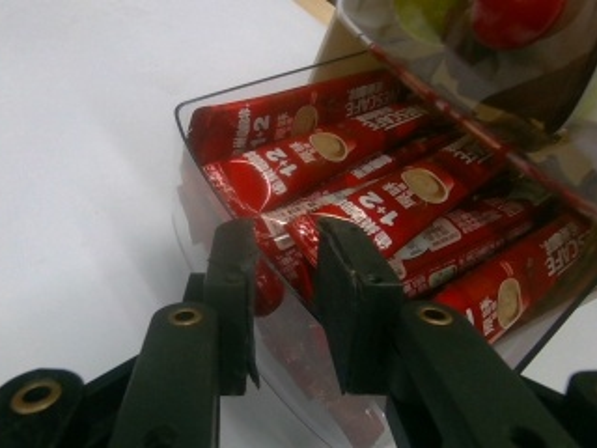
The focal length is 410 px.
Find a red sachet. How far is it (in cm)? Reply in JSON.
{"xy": [497, 292], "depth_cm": 10.2}
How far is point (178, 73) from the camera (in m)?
0.278
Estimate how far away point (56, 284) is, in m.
0.171
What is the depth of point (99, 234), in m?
0.190
